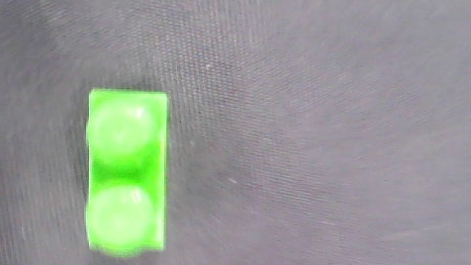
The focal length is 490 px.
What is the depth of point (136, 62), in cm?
22.3
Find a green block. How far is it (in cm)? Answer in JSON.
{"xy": [128, 120], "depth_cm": 19.4}
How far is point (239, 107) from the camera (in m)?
0.223
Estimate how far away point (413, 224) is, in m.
0.231
